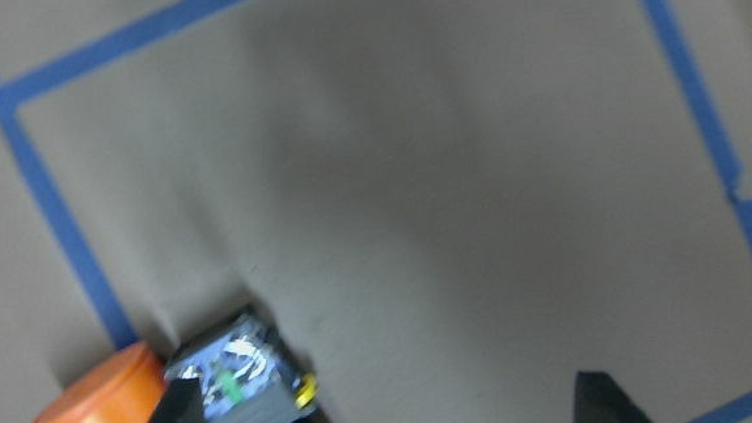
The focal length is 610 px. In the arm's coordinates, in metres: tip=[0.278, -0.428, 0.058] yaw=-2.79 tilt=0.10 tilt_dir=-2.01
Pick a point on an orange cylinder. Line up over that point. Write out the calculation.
Orange cylinder: at (101, 414)
Going straight down, the gripper lands at: (356, 310)
Offset right in the picture ≈ -0.094 m
Offset up in the picture ≈ -0.030 m
Picture right, in the arm's axes = (cos(yaw), sin(yaw)) = (cos(-2.79), sin(-2.79)) = (-0.939, -0.344)
Picture up, in the arm's axes = (-sin(yaw), cos(yaw)) = (0.344, -0.939)
Move = offset right · picture right + offset up · picture up = -0.094 · (-0.939, -0.344) + (-0.030) · (0.344, -0.939) = (0.078, 0.061) m
New position = tip + move = (0.278, -0.428) + (0.078, 0.061) = (0.356, -0.367) m
Distance to move = √(0.078² + 0.061²) = 0.099 m
Lined up before moving (within 0.02 m)? 0.099 ≥ 0.02, so no
